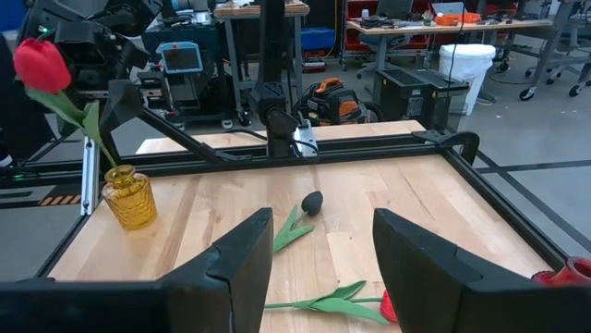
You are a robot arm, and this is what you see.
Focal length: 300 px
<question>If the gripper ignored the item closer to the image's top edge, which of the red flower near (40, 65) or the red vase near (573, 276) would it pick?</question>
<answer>the red vase</answer>
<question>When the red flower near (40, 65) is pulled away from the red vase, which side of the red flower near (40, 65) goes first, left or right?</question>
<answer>left</answer>
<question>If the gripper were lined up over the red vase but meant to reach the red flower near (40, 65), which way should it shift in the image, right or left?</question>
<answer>left</answer>
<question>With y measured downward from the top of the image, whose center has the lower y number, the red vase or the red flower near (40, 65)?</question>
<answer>the red flower</answer>
